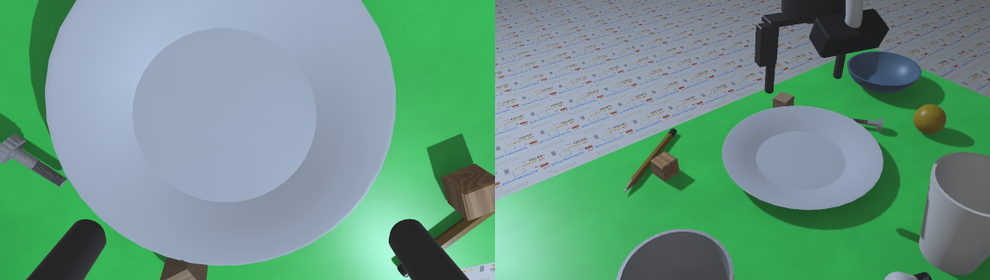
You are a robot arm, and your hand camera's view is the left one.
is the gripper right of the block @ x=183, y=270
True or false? True.
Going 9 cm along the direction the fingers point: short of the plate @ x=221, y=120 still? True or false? True.
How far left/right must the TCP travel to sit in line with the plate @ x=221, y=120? 1.7 cm left.
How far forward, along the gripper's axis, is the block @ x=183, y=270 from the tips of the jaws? 10.4 cm.
